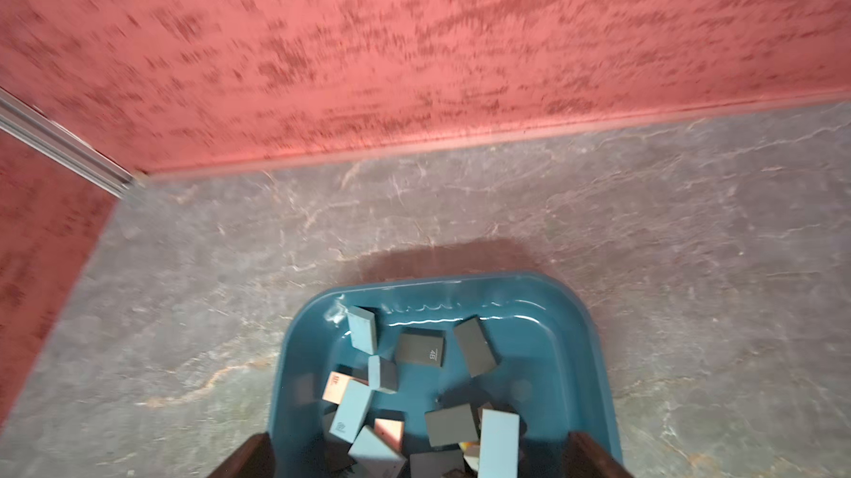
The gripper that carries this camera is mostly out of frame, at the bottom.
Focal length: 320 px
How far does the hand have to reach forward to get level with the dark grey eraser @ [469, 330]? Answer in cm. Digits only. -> 17.8
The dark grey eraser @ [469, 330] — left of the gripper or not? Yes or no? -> No
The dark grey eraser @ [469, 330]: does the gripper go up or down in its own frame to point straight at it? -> down
